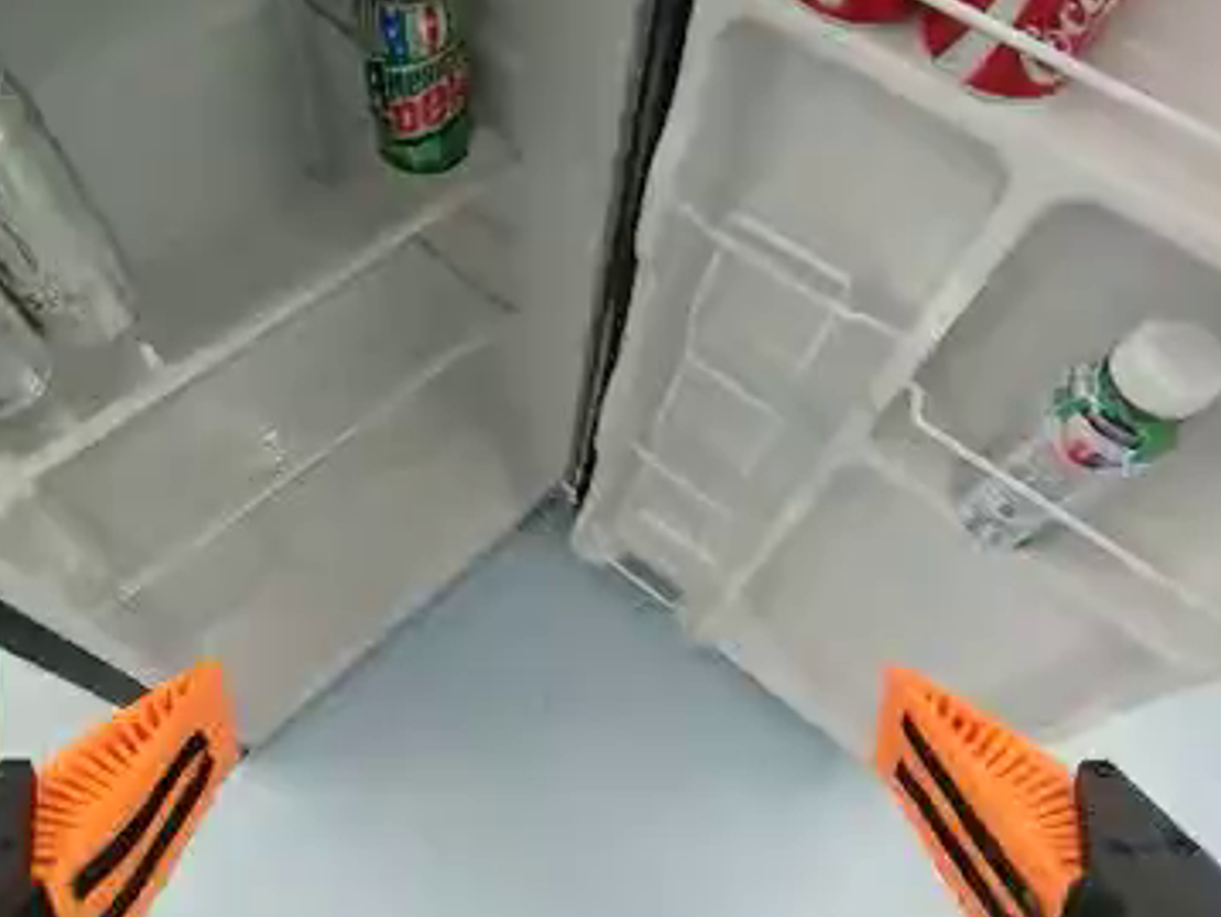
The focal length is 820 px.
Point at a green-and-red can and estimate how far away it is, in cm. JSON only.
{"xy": [417, 69], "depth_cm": 48.4}
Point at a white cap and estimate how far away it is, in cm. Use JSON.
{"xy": [1171, 369], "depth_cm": 32.6}
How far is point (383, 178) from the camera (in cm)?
58.9
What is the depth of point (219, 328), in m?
0.549
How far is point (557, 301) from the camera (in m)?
0.659
